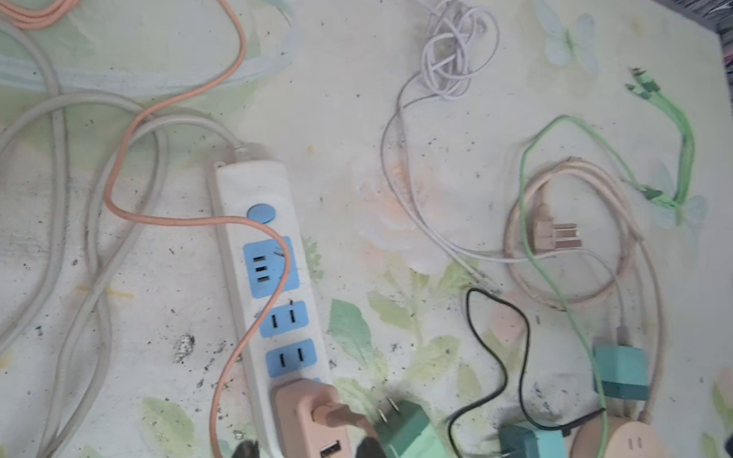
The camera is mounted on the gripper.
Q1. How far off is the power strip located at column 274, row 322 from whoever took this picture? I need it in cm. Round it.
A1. I'd say 26 cm.

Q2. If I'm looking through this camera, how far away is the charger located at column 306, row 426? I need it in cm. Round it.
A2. About 21 cm.

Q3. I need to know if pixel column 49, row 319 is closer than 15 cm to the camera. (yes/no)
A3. no

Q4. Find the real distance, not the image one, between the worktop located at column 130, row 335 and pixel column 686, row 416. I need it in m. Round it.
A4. Around 0.56 m.

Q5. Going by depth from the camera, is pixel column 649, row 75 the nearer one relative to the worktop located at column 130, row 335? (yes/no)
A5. no

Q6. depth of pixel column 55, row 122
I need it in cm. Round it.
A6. Maybe 24 cm.

